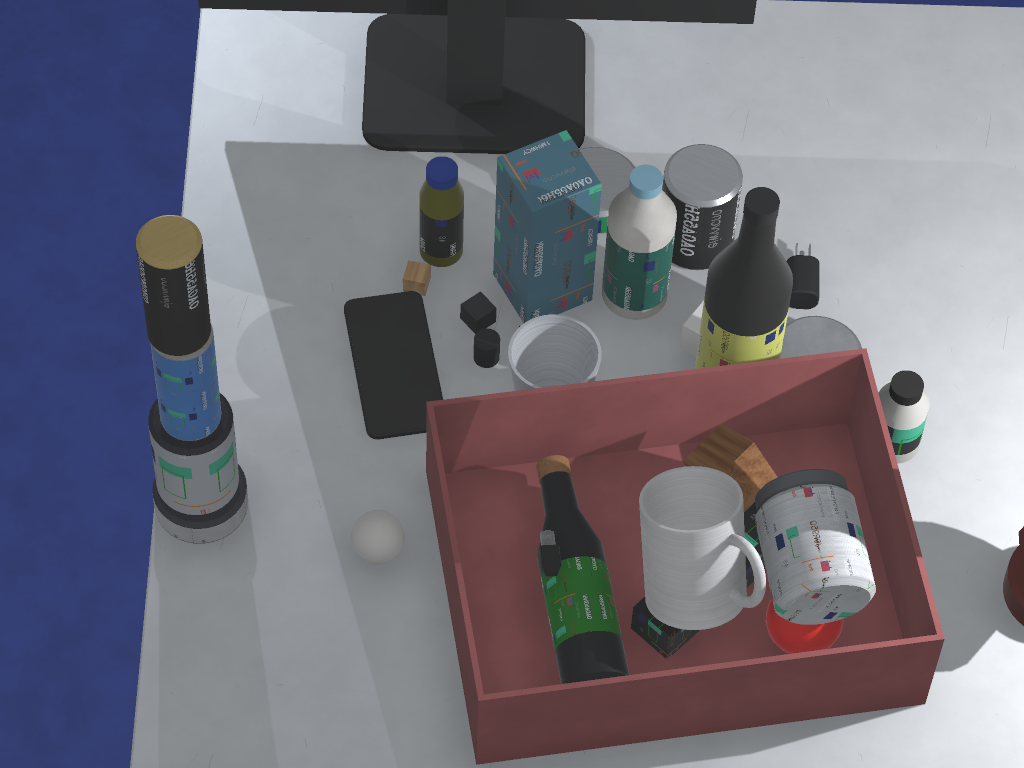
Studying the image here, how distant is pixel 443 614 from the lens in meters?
2.759

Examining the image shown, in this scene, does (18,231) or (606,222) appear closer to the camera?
(606,222)

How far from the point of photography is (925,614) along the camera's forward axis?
2.658 m

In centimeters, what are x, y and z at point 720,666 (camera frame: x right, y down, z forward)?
(17.5, 23.8, 260.2)

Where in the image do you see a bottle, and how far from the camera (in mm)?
(578, 585), 2707 mm

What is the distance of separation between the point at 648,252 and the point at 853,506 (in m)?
0.337

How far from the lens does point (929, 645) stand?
262.8 centimetres

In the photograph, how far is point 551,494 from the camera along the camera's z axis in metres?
2.777

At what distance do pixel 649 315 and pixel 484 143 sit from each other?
0.830ft

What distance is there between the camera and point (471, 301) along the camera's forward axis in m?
2.916

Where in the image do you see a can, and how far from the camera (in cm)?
[195,465], 269.3 cm

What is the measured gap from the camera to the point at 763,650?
2744 mm

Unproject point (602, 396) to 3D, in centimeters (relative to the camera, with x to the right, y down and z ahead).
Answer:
(8.1, 1.1, 277.0)

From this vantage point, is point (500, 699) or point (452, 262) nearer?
point (500, 699)

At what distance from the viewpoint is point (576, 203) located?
2800 mm

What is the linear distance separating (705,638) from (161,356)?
0.555 metres

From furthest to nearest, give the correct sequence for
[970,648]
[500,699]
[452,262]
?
[452,262] → [970,648] → [500,699]

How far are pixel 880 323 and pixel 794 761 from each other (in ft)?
1.557

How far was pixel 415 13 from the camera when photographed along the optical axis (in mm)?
2989
